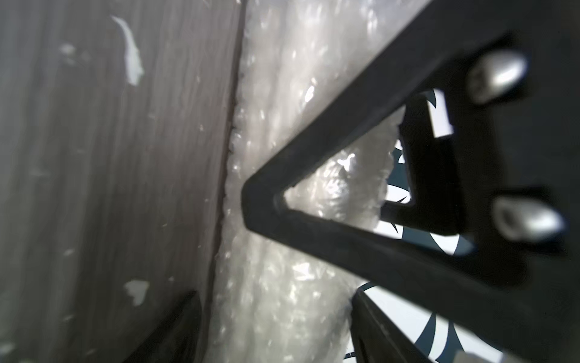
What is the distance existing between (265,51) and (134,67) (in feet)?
0.141

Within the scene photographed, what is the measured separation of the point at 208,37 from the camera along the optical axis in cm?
7.9

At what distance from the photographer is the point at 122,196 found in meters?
0.066

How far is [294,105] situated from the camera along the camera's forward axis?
0.067 metres

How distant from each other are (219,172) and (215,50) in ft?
0.154

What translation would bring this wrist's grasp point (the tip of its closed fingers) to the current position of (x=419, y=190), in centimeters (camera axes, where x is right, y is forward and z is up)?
(7.0, 0.7, 4.7)

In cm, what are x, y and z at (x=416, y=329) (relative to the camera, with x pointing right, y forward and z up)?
(30.1, 44.8, -30.2)

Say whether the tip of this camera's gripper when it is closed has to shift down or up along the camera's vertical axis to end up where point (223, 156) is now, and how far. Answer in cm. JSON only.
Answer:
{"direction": "up", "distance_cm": 6.2}

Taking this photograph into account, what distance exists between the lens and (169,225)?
78 millimetres

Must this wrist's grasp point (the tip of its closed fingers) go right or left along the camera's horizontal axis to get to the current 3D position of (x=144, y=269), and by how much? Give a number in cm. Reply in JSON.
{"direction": "left", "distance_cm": 5.0}

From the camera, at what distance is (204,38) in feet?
0.257

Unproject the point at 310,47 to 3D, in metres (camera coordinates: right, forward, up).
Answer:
(0.009, 0.063, 0.039)

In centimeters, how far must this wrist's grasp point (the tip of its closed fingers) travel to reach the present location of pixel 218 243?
3.9

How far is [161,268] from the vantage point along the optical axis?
7.8cm

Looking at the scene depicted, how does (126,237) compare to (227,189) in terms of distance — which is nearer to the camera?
(126,237)

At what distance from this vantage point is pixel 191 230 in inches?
3.38

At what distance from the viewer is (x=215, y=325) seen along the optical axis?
9.3 cm

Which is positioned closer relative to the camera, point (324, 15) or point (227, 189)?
point (324, 15)

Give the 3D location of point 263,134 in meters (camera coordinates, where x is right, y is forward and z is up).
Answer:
(-0.006, 0.075, 0.017)

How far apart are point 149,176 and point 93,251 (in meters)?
0.026

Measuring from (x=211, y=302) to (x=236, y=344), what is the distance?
0.022 m

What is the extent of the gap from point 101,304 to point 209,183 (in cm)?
5.1

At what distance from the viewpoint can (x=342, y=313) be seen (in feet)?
0.274

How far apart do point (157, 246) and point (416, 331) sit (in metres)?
0.581
